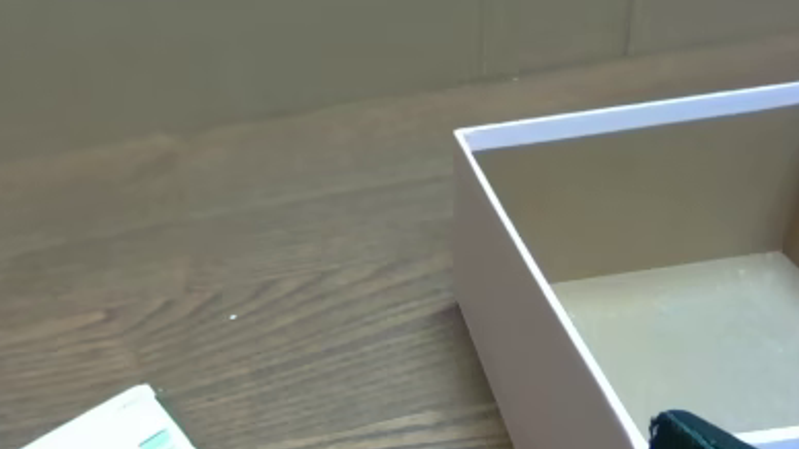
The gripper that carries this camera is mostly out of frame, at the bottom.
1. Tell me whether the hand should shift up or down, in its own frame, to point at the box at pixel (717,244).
Down
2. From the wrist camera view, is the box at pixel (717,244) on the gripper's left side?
No
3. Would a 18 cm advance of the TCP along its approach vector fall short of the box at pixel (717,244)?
Yes
